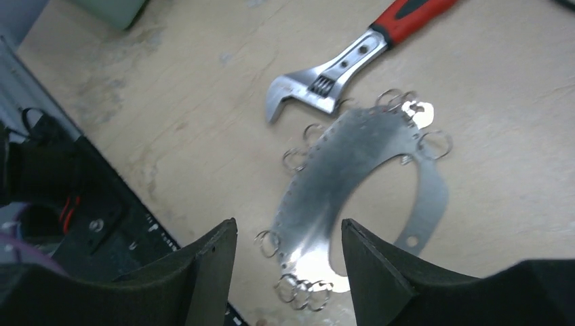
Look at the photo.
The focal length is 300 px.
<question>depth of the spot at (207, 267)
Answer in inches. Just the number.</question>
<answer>3.6</answer>
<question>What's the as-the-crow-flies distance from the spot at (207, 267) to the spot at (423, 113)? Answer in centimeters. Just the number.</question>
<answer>21.8</answer>
